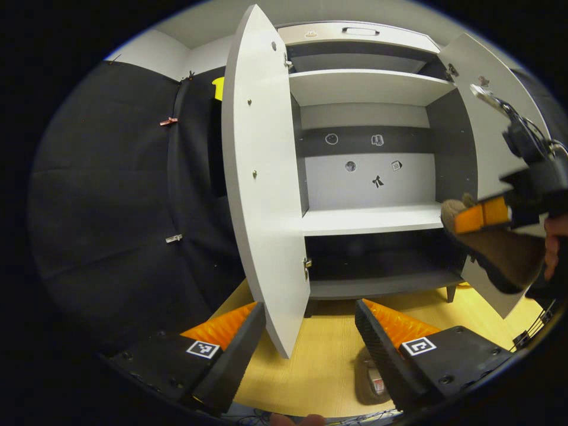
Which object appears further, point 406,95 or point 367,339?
point 406,95

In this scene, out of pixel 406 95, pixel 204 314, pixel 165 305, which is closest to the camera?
pixel 406 95

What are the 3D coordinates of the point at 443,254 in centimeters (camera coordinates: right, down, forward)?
(53.2, 16.0, 45.5)

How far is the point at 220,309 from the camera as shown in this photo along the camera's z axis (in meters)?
0.545

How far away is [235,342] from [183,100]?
4.211 ft

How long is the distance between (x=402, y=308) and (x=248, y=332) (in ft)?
1.825

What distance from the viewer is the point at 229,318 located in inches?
4.53

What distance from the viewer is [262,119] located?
22.2cm

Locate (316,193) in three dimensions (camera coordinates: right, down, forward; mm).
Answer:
(115, -79, 667)

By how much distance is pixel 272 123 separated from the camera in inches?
10.16

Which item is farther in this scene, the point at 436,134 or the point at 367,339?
the point at 436,134

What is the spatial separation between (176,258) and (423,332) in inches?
40.61

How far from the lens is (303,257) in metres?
0.404

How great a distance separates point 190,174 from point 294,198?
0.780m

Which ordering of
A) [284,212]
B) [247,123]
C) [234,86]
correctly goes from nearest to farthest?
[234,86] → [247,123] → [284,212]

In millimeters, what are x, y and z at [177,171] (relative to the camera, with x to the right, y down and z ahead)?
(-568, -242, 860)

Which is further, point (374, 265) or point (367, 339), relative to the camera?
point (374, 265)

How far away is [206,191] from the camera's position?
0.910 m

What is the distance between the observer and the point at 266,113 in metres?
0.235

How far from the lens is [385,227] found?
0.363m

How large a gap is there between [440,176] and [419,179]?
89mm

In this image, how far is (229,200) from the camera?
0.174 metres

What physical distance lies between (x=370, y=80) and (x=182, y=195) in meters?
0.980
